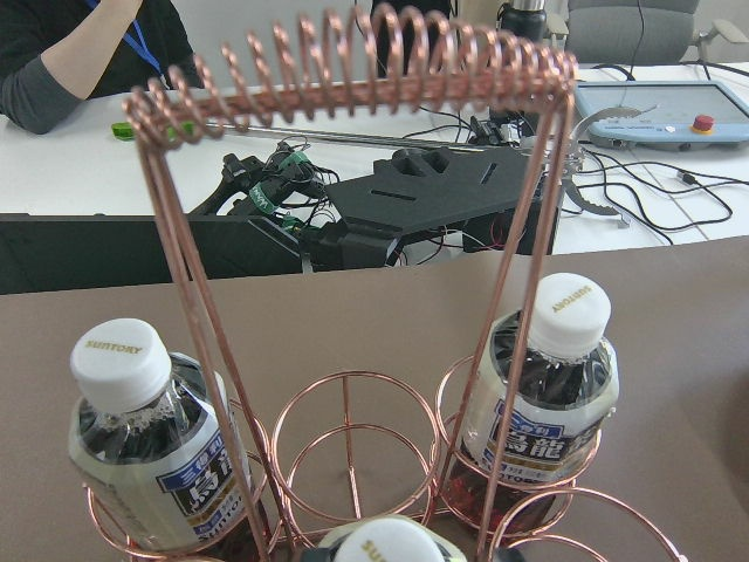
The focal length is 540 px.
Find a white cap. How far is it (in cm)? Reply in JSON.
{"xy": [121, 363], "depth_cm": 18.6}
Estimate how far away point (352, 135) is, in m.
0.86
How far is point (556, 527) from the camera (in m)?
0.36
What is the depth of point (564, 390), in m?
0.23
